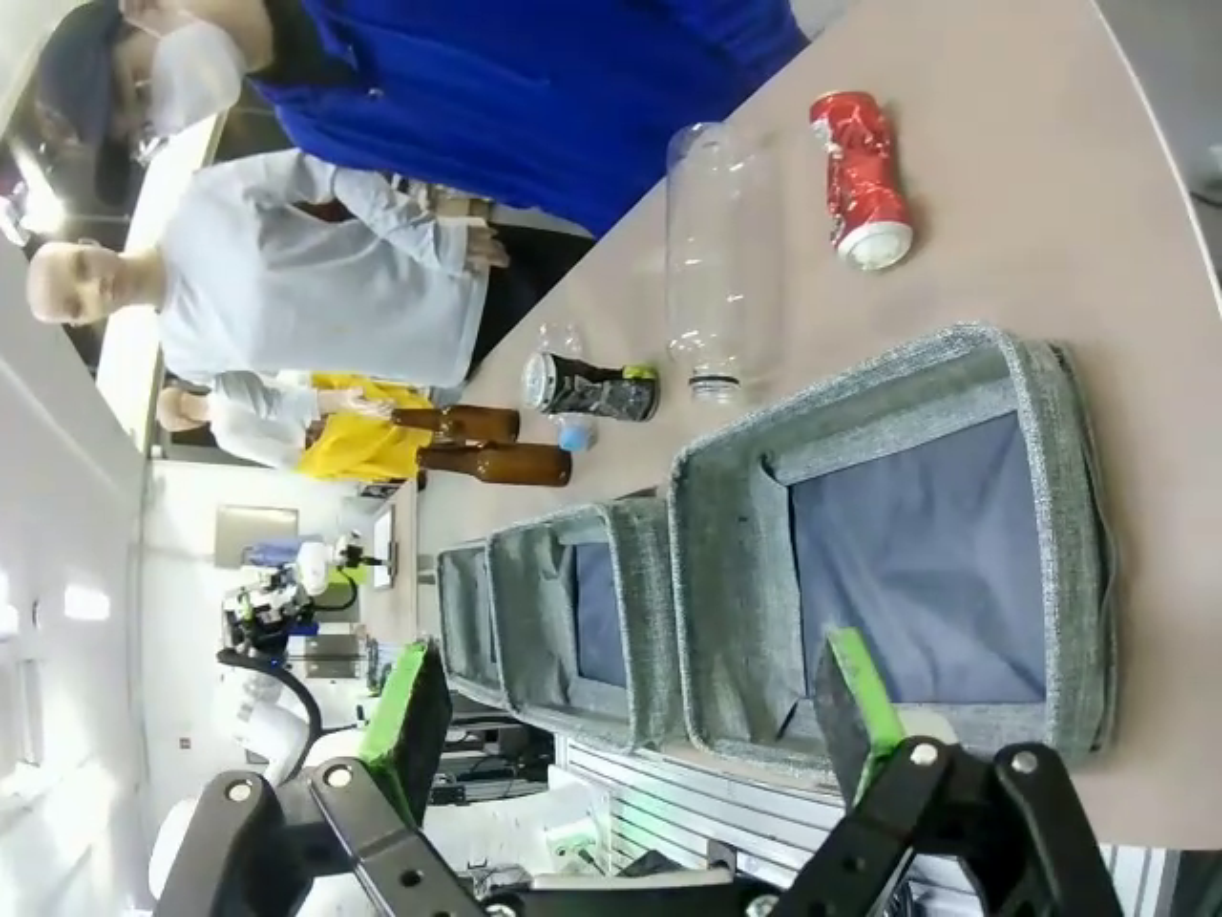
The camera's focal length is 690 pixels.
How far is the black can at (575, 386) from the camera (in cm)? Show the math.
Physical size ≈ 13.4 cm
Edge pixels: (524, 380), (658, 398)
Apparent size = √((658 − 524)² + (398 − 380)²) = 135 px
Depth = focal length × physical size / apparent size = 690 × 13.4 / 135 = 68.5 cm
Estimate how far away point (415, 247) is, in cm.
106.4
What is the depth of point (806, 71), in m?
0.497
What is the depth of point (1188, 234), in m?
0.242
